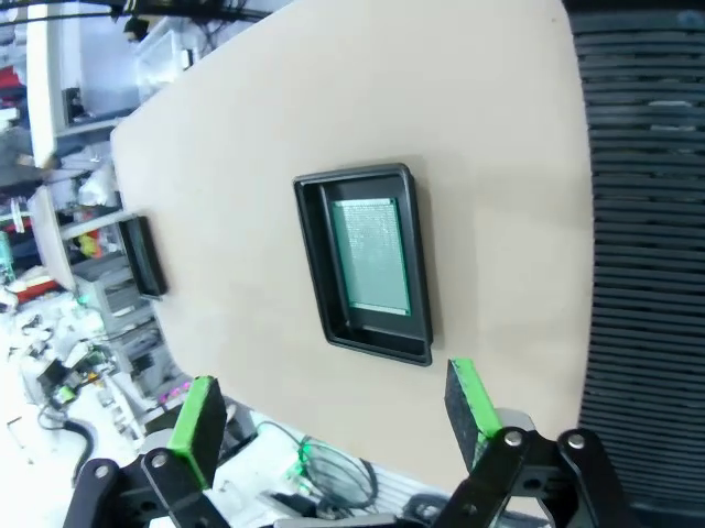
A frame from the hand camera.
**Question:** Is the spot at pixel column 275, row 308 nearer the camera than the spot at pixel column 586, row 448, or is it the reverse? Use a full sentence.
**Answer:** For the spot at pixel column 275, row 308 versus the spot at pixel column 586, row 448, closer to the camera is the spot at pixel column 586, row 448.

**Question:** What's the distance to the spot at pixel column 129, row 241 from the camera position? No need to be exact. Use a full sentence.
**Answer:** Along the camera's viewing axis, the spot at pixel column 129, row 241 is 800 mm out.

**Question:** camera-to-spot at pixel column 91, row 267 minus camera-to-spot at pixel column 618, row 419? No need to be exact. Use a full sentence.
**Answer:** The distance from the camera to the spot at pixel column 91, row 267 exceeds that to the spot at pixel column 618, row 419 by 2142 mm.

**Question:** does the camera sit more than 100 mm from the spot at pixel column 461, row 239
Answer yes or no.
**Answer:** yes

**Question:** Distance of the spot at pixel column 594, row 122 from the lens? No need to be exact. Use a full sentence.
**Answer:** The distance between the lens and the spot at pixel column 594, row 122 is 216 mm.

**Question:** What's the distance between the spot at pixel column 91, row 267 and the spot at pixel column 129, row 241? No need to be exact. Use a full sentence.
**Answer:** The direct distance between the spot at pixel column 91, row 267 and the spot at pixel column 129, row 241 works out to 2104 mm.

